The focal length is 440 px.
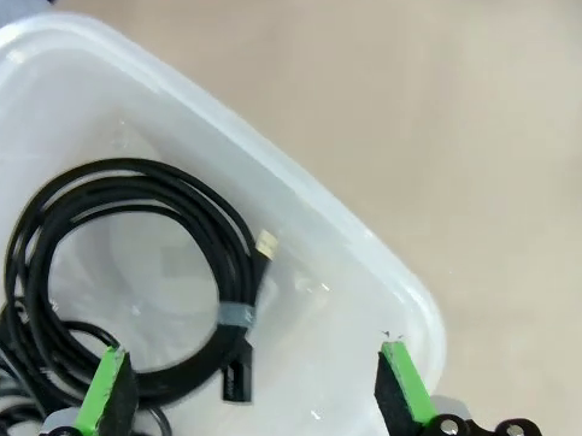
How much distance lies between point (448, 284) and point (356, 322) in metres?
0.067

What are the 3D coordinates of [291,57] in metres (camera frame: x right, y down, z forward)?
(0.001, -0.094, 0.244)

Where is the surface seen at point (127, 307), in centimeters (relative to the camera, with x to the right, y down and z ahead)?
(-9.7, 5.3, 24.2)

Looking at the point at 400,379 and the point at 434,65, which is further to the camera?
the point at 434,65

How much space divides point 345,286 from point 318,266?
2.2 cm

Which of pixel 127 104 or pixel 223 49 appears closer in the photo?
pixel 127 104

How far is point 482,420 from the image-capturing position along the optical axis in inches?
11.52

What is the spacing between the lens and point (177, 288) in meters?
0.245

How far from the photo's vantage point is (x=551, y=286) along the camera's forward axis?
0.284 m

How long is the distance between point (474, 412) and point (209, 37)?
318 millimetres

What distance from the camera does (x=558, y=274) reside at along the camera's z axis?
283 millimetres

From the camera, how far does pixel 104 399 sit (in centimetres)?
10.3

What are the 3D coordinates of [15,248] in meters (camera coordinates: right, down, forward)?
(-0.134, 0.013, 0.183)

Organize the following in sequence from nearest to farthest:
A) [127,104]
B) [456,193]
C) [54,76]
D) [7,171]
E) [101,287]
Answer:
[54,76], [7,171], [127,104], [101,287], [456,193]

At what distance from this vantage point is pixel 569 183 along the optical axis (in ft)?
0.903

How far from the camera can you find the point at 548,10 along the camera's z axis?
0.845ft

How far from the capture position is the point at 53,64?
138 mm

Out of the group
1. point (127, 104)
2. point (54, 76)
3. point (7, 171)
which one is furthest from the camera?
point (127, 104)

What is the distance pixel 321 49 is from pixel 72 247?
0.611 ft

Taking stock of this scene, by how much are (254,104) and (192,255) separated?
0.309 feet

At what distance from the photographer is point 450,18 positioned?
25.1 cm

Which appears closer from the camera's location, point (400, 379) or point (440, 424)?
point (440, 424)

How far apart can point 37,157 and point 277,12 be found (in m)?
0.157
